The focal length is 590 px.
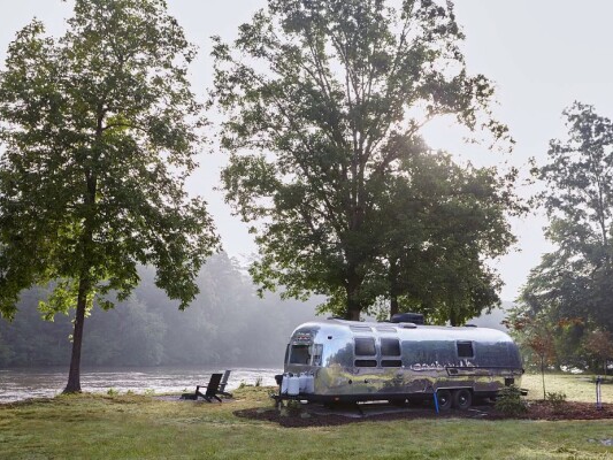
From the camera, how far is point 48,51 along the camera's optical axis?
24434 mm

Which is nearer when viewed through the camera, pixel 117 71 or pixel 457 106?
pixel 117 71

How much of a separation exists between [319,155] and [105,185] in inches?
375

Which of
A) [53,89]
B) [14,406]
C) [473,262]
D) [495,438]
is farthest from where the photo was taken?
[473,262]

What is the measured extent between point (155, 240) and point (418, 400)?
1202cm

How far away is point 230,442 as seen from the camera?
12.1m

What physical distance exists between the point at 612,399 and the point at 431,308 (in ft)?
30.7

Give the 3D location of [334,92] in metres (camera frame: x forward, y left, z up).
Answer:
(30.25, -1.41, 7.00)

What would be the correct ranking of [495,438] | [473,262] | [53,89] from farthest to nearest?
[473,262], [53,89], [495,438]

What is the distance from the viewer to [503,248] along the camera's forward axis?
2929cm

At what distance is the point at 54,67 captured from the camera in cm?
2395

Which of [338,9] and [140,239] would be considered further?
[338,9]

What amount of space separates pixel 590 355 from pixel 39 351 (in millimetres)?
67364

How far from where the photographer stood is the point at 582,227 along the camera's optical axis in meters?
50.5

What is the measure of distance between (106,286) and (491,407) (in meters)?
16.0

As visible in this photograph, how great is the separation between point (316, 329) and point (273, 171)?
12.5 meters

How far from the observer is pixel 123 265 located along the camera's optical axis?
2374 centimetres

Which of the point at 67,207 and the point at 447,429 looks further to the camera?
the point at 67,207

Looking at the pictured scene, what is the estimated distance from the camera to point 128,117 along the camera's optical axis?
85.5ft

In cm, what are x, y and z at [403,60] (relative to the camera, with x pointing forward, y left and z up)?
(2890, -473, 829)

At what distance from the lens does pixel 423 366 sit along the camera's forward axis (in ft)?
63.8

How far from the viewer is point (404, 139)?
1178 inches

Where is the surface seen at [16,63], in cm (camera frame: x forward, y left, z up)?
(2398, 1143, 657)
